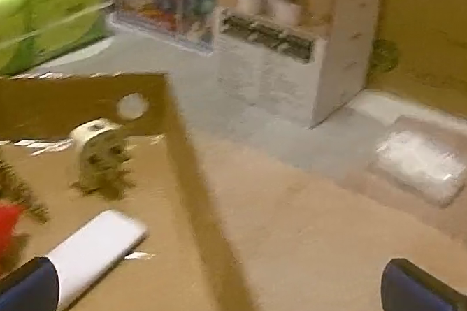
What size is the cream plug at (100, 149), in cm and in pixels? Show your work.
Physical size ≈ 5.0 cm
Edge pixels: (95, 120), (106, 184)
Apparent size = sqrt((106 - 95)^2 + (184 - 120)^2) = 65 px
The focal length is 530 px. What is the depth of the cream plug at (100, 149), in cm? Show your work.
Depth = focal length * physical size / apparent size = 530 * 5.0 / 65 = 40.8 cm
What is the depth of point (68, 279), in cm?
30.0
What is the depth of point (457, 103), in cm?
55.2
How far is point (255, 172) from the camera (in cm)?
44.1
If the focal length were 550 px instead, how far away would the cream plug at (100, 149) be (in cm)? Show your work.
Depth = focal length * physical size / apparent size = 550 * 5.0 / 65 = 42.3 cm
